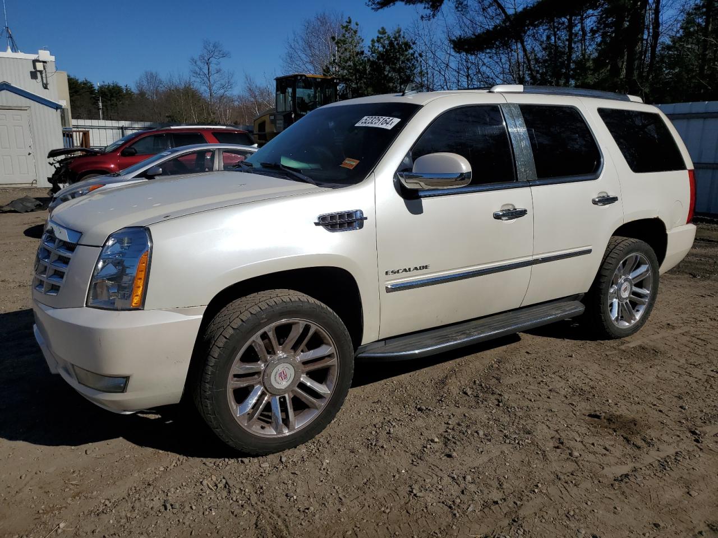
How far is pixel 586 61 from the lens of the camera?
658 inches

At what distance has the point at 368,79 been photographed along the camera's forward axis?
20.8 m

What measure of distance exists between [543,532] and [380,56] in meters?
19.3

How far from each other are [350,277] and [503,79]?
17103 mm

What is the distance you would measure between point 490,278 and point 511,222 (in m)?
0.40

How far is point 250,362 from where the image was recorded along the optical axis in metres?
3.16

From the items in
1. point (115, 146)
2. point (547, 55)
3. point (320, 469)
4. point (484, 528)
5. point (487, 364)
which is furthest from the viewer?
point (547, 55)

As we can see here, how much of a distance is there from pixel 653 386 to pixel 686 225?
6.35 feet

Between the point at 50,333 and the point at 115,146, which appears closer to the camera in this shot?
the point at 50,333

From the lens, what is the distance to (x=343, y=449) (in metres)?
3.25

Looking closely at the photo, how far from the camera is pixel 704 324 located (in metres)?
5.36

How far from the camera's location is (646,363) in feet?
14.7

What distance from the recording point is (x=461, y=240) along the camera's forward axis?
369 centimetres

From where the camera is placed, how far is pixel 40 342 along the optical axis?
10.7 ft

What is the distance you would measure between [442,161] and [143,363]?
1.93 m

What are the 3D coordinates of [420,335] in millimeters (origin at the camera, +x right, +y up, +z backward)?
(392, -424, -3744)

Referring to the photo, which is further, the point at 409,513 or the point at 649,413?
the point at 649,413

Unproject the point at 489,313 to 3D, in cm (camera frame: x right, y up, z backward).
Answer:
(90, -31, -405)

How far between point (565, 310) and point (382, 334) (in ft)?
5.29

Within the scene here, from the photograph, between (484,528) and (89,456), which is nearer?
(484,528)

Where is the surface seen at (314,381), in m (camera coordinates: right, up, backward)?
(-0.25, -0.64, -3.34)

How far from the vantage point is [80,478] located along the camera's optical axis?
298cm

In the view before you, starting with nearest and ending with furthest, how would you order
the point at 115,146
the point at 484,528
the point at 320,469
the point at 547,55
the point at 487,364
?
the point at 484,528 → the point at 320,469 → the point at 487,364 → the point at 115,146 → the point at 547,55
